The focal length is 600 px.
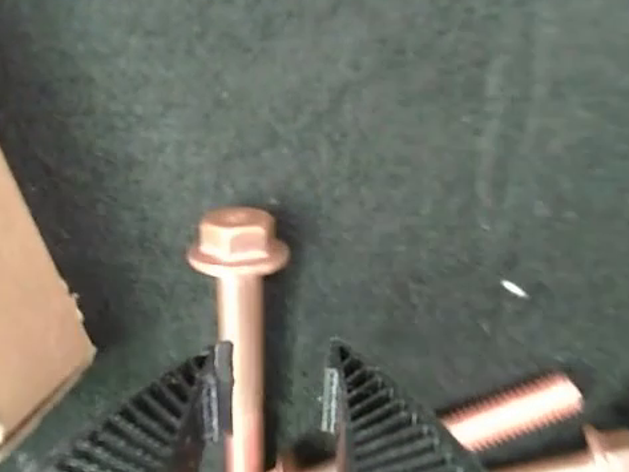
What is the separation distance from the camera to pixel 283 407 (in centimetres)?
15.0

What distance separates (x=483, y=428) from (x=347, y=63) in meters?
0.085

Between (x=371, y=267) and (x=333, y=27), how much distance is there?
0.049m

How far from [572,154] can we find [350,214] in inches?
1.68

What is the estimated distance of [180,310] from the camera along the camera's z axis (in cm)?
14.3

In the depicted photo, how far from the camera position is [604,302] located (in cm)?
12.4

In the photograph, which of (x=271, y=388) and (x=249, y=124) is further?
(x=271, y=388)

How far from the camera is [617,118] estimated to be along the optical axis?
0.109 metres

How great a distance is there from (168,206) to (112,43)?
3.5 cm

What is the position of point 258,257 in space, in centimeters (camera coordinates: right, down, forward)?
(-1.2, 0.4, 12.4)

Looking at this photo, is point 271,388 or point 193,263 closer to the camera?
point 193,263

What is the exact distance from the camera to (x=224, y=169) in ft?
0.411

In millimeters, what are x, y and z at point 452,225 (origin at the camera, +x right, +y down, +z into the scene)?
(28, -2, 122)

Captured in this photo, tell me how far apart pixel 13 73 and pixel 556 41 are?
105mm

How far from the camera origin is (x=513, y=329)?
130mm

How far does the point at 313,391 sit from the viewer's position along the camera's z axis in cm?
14.7

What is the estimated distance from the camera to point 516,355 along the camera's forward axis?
13.3 centimetres

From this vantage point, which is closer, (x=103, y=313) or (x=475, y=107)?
(x=475, y=107)

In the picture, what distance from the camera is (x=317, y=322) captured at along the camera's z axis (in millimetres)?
138

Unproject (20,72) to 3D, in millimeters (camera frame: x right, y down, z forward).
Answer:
(-61, -34, 123)

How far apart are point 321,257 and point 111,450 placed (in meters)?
0.059
